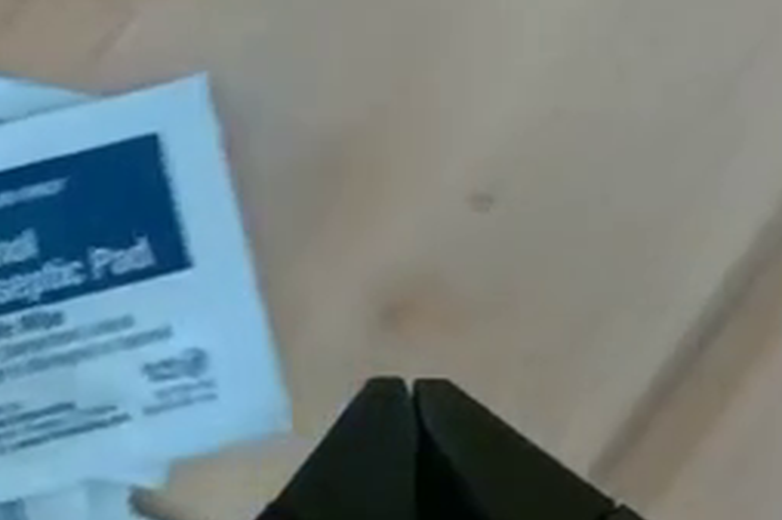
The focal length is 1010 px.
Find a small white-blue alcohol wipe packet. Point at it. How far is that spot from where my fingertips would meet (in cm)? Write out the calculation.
Where the fingertips would meet: pixel (432, 437), depth: about 10.9 cm
Small white-blue alcohol wipe packet: pixel (44, 235), depth: about 13.4 cm
Ahead = object depth - fingertip depth = 13.4 - 10.9 = 2.5 cm
Right of the fingertips: about -4.9 cm
Down from the fingertips: about -2.3 cm
Distance = sqrt(ahead^2 + right^2 + down^2) = sqrt(2.5^2 + (-4.9)^2 + (-2.3)^2) = 6.0 cm
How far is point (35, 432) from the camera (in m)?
0.133
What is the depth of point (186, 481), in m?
0.140
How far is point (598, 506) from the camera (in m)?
0.075
